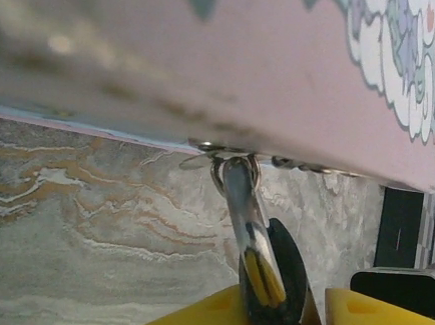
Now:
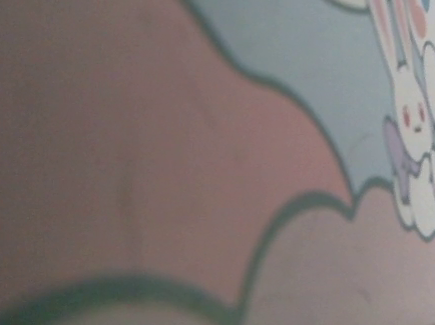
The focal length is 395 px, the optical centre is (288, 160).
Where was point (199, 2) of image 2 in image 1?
out of view
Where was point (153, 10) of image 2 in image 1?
out of view
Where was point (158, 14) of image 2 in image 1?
out of view
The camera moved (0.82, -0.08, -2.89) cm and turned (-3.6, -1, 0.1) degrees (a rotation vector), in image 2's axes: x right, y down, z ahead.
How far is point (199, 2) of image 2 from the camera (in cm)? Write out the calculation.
Same point in image 1: out of view, so can't triangulate
Depth by eye ~ 5.0 cm
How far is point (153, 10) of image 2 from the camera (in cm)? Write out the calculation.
Same point in image 1: out of view, so can't triangulate
Depth by eye ~ 4.7 cm
